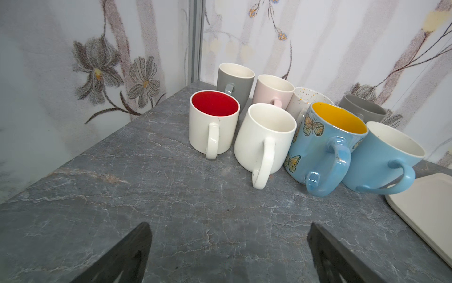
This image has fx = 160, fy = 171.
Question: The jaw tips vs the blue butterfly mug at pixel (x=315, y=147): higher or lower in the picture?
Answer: lower

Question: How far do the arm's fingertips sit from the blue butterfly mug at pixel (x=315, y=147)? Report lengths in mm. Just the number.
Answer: 189

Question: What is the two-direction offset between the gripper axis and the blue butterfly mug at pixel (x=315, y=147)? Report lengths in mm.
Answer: right by 125 and down by 25

